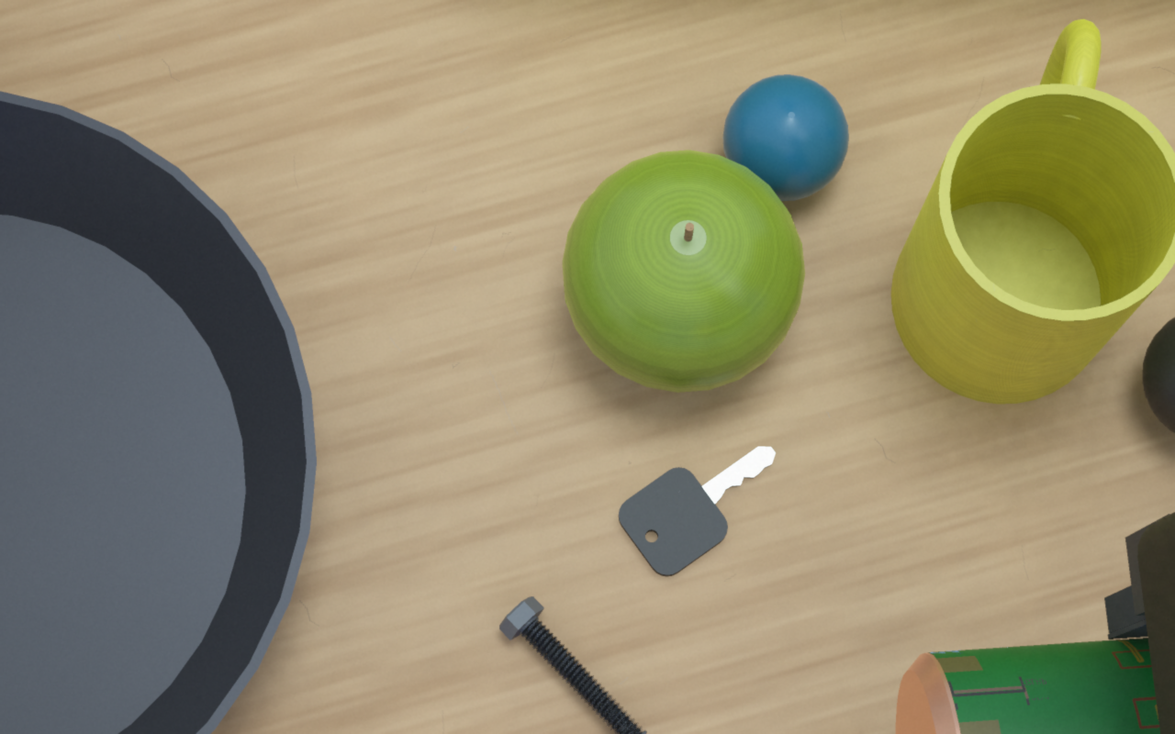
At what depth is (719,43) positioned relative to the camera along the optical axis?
28.34 inches

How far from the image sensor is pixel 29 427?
68.3 centimetres

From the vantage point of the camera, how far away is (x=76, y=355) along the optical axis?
0.689 metres

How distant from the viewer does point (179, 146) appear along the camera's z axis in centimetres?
71.1

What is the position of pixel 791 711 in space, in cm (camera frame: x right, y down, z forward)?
(6.2, 10.5, 66.5)

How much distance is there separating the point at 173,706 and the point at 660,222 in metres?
0.203

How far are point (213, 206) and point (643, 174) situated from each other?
0.428 ft

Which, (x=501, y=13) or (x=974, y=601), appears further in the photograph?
(x=501, y=13)

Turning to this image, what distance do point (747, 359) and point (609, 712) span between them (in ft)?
0.375

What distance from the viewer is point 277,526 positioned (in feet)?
2.129

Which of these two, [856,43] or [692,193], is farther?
[856,43]

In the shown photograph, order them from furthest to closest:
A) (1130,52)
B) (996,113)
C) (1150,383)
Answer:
(1130,52), (1150,383), (996,113)

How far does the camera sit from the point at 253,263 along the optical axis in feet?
2.144

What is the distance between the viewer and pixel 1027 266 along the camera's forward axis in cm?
69.6

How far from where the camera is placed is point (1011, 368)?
0.648 meters

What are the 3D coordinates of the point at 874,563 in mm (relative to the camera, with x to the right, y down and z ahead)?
(89, 61, 677)

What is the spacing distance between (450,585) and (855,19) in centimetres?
23.0
